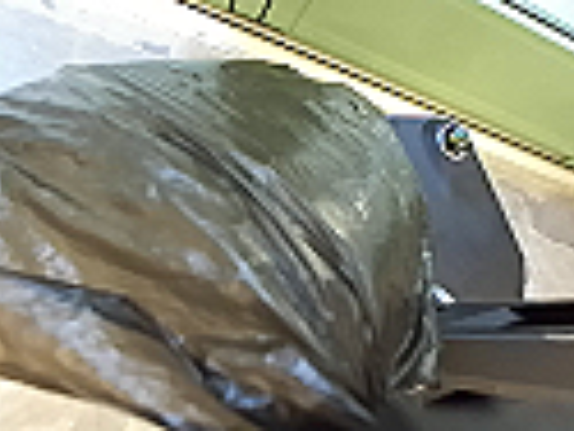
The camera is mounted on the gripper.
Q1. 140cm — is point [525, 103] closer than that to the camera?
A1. yes

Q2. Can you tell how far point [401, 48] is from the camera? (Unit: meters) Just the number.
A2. 0.914

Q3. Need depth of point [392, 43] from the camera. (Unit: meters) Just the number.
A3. 0.906

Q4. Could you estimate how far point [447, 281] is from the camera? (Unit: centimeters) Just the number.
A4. 58.0

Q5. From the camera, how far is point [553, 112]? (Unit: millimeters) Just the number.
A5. 1068

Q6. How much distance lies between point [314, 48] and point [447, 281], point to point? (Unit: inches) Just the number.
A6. 24.3

